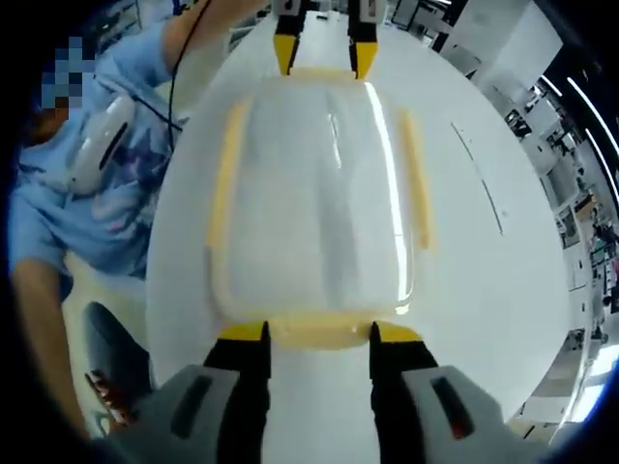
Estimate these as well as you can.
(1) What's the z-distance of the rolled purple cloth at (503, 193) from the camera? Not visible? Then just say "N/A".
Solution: N/A
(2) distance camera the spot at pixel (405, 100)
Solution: 14.3 inches
